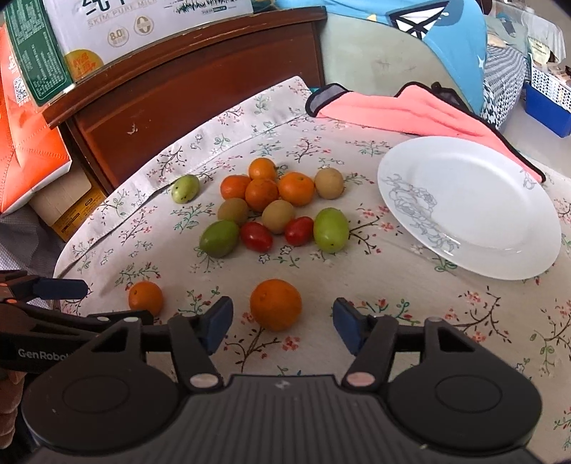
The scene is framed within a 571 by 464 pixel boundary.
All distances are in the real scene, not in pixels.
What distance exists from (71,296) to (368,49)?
550 mm

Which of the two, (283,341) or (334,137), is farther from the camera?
(334,137)

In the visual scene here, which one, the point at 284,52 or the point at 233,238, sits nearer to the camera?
the point at 233,238

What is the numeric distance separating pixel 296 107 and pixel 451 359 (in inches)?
16.85

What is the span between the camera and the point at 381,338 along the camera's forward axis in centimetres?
7.5

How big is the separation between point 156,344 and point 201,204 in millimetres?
211

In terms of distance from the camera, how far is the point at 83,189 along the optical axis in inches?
14.70

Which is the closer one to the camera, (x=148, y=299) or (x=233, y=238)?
(x=148, y=299)

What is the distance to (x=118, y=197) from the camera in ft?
0.973

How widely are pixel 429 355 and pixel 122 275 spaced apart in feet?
0.859

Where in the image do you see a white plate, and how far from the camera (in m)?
(482, 200), 0.202 m

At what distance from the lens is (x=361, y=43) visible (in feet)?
1.188

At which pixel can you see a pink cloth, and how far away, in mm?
(400, 111), 304 mm

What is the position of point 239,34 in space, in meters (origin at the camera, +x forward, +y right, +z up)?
(0.299, -0.060, 0.300)

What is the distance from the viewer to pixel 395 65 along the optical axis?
0.347 metres

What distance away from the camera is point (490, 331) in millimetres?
131

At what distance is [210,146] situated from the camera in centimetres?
35.0

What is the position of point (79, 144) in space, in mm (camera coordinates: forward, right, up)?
(257, -264, 125)

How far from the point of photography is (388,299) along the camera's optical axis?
16.7cm
